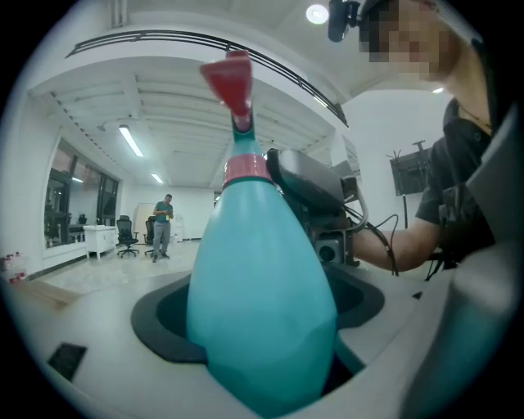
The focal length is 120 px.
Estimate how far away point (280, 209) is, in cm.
6.2
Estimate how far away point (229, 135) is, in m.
1.938
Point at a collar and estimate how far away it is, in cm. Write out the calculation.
Location: (245, 169)
Endpoints: (224, 172), (266, 168)
Span in the image = sqrt((266 - 224)^2 + (172 - 168)^2) = 42 px
True span: about 2.6 cm
Depth = focal length * true span / span in the image = 120 * 2.6 / 42 = 7.4 cm
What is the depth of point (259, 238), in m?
0.050
